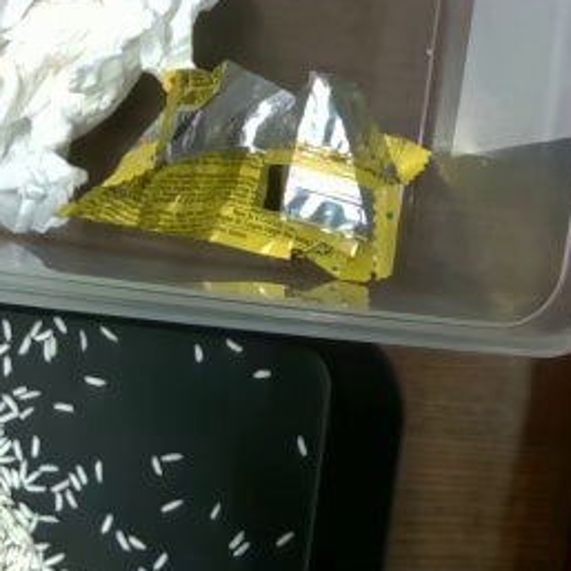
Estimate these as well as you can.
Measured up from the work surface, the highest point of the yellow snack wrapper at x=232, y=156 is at 58 mm.
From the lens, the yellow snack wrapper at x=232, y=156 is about 189 mm away.
